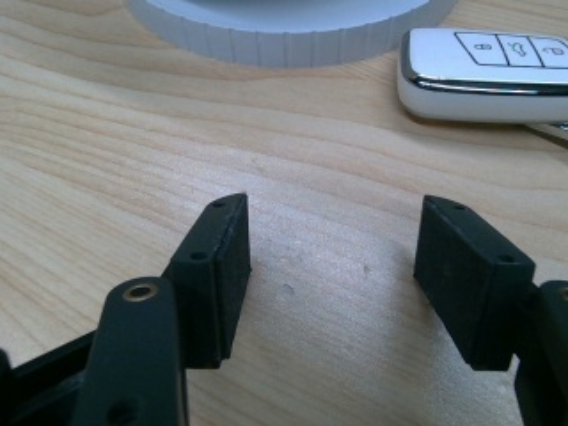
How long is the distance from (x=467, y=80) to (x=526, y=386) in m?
0.09

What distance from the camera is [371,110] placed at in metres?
0.14

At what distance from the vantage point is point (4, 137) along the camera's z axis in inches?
5.40

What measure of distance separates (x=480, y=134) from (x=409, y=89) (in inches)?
1.21

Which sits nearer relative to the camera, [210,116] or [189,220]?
[189,220]

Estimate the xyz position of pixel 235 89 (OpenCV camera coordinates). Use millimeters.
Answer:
(-18, -46, 144)

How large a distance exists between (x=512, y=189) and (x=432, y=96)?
3.9cm

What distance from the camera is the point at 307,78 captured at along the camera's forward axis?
0.479 ft

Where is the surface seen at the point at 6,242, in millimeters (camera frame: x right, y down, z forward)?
(-81, 9, 117)

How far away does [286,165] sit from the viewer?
12.6cm

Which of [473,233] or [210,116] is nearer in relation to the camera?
[473,233]

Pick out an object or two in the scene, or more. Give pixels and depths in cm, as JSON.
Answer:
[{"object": "light wooden tabletop", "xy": [61, 178], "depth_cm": 12.7}]

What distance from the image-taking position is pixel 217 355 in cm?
7.1

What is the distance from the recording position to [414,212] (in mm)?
116

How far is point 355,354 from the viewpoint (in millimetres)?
96

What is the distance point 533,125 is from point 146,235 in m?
0.13

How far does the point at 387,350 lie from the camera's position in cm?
9.6
